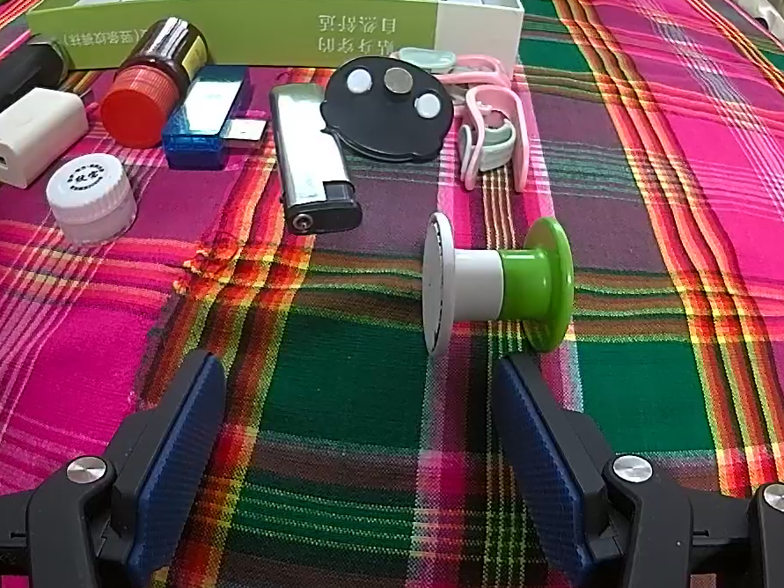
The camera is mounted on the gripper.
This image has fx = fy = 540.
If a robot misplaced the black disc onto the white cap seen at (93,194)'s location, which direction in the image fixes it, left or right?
right

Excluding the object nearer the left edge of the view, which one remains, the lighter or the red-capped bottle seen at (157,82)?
the lighter

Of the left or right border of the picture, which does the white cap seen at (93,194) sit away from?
right

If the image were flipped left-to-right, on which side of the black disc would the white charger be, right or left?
right

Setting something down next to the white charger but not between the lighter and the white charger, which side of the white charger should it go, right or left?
left

